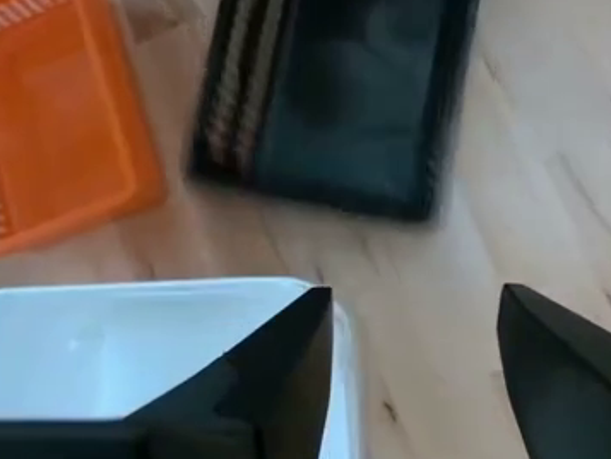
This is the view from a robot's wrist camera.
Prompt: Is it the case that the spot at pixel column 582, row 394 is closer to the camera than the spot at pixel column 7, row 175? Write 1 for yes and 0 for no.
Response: 1

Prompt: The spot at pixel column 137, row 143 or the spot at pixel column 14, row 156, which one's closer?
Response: spot at pixel column 137, row 143

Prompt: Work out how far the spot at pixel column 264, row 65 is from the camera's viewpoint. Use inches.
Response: 11.6

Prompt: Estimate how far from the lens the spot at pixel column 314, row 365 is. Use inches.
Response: 3.3

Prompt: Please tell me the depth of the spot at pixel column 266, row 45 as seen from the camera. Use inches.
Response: 11.6

